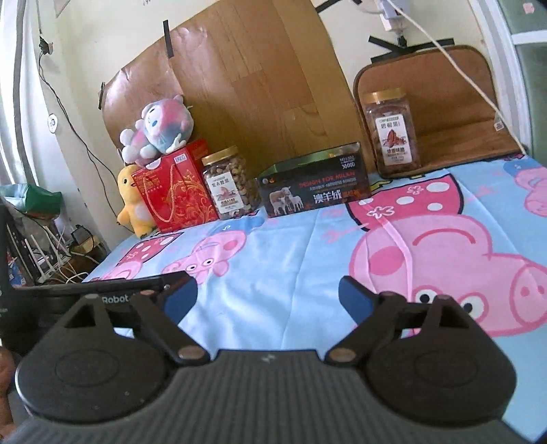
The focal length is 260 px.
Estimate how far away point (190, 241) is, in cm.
53.6
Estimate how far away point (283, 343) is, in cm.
21.7
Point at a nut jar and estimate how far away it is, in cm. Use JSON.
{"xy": [234, 193], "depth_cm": 56.1}
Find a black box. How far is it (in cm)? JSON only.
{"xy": [331, 176], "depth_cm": 42.2}
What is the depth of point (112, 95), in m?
0.67
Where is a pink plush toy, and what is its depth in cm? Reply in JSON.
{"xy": [168, 127], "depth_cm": 55.8}
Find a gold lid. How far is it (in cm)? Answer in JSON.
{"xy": [232, 150], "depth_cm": 55.7}
